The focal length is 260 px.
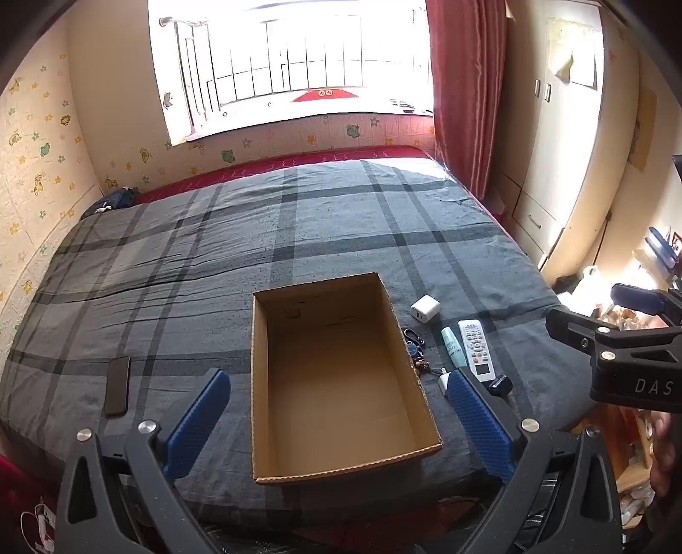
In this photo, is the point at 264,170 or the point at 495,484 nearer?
the point at 495,484

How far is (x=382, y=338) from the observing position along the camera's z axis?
0.483 metres

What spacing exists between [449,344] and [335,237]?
0.415 metres

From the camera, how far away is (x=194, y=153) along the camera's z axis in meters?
1.166

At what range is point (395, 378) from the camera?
1.402ft

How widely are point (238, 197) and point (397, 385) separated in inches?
33.19

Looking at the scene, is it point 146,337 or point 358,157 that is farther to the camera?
point 358,157

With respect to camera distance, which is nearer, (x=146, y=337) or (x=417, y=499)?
(x=417, y=499)

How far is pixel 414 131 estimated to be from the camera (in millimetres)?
1246

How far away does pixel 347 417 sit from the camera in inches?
15.27

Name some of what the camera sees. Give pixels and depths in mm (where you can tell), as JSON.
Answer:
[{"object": "dark phone", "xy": [117, 385]}, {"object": "dark blue cap", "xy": [500, 385], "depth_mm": 362}, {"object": "white remote", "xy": [476, 347], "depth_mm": 434}, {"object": "empty open cardboard box", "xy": [336, 375], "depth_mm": 439}, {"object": "small white adapter", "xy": [443, 381]}, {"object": "light blue tube", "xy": [452, 347], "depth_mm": 439}]

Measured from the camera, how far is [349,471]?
242 millimetres

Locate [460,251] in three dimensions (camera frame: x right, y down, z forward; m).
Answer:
(0.328, -0.115, 0.637)

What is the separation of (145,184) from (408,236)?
157.7cm

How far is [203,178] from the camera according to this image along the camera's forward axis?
1.200m

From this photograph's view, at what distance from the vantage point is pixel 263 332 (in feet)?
1.341

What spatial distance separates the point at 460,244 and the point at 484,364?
0.366m

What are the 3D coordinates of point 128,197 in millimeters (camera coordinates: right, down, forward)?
(-1213, -572, 1099)
